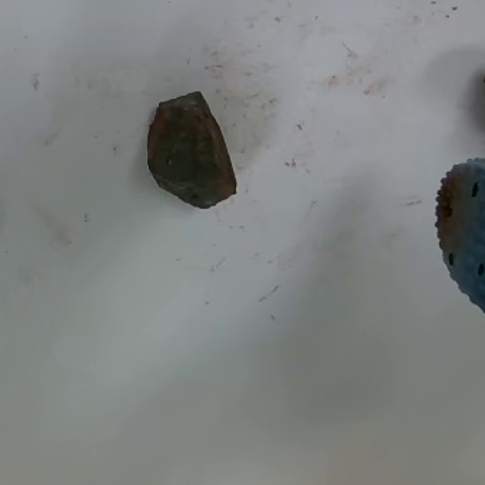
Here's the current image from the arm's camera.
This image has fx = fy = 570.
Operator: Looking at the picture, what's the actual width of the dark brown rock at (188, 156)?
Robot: The span of the dark brown rock at (188, 156) from edge to edge is 1.9 centimeters.
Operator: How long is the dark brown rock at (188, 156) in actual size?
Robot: The estimated length of the dark brown rock at (188, 156) is 2.6 centimeters.
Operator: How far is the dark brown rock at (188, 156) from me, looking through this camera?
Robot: Judging by eye, the dark brown rock at (188, 156) is 12.6 centimeters from the camera.
